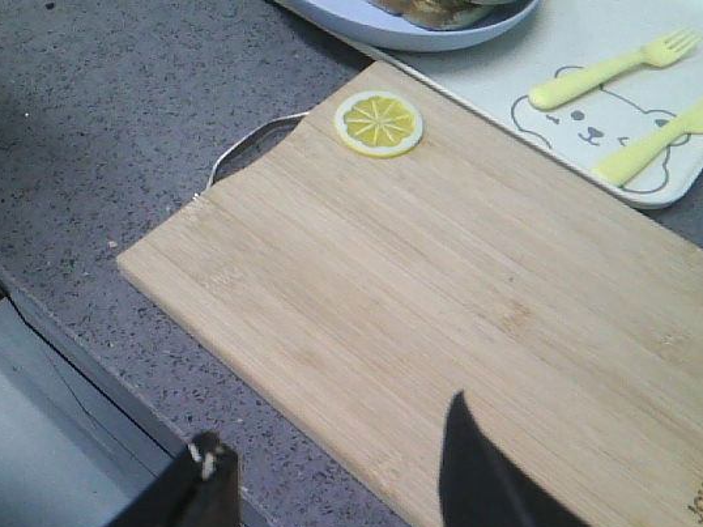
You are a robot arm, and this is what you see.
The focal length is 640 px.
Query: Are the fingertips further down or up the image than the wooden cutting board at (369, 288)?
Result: down
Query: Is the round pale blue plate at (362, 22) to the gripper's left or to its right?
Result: right
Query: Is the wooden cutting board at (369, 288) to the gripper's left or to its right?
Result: right
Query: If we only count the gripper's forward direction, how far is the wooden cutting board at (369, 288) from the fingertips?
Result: 23.8 centimetres
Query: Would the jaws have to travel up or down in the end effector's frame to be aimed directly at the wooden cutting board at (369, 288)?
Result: down
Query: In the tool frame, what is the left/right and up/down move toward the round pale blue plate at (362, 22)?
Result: right by 2.1 centimetres, up by 9.2 centimetres
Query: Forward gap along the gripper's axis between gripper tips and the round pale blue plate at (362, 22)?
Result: 37.6 centimetres
